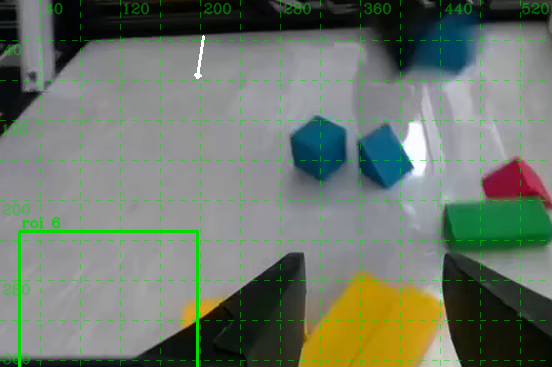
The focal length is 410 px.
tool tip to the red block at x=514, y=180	19.3 centimetres
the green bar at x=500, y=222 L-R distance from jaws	right: 9.1 centimetres
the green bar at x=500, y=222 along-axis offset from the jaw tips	13.1 centimetres
